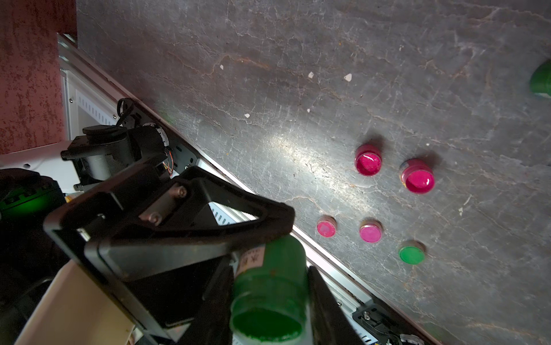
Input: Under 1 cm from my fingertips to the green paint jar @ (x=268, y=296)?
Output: nope
